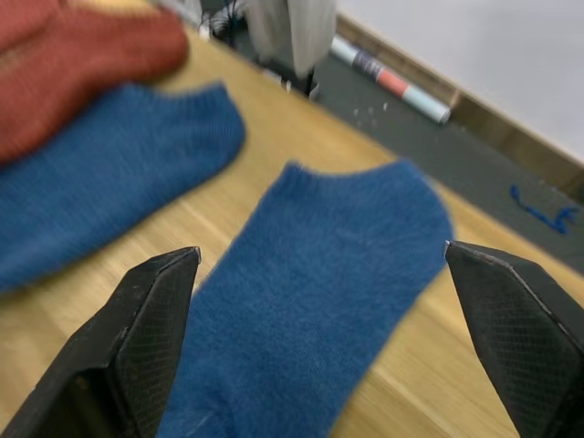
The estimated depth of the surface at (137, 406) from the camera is 63mm.
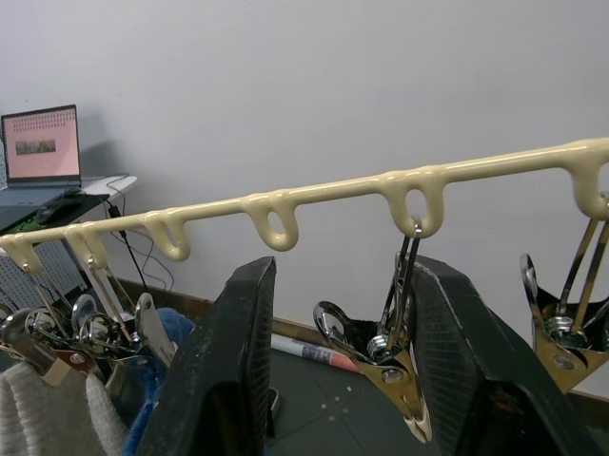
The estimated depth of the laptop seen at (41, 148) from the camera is 1077mm.
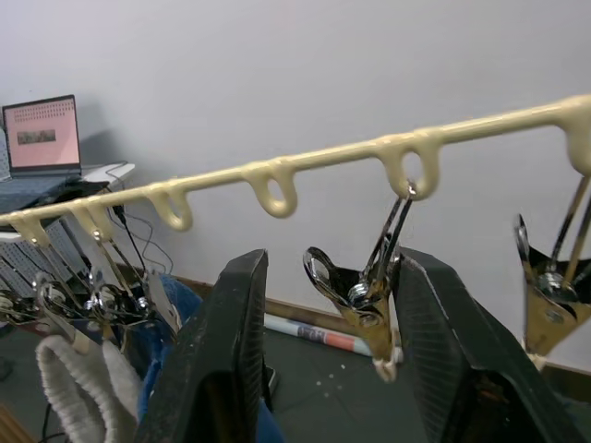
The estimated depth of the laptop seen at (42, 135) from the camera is 1081mm.
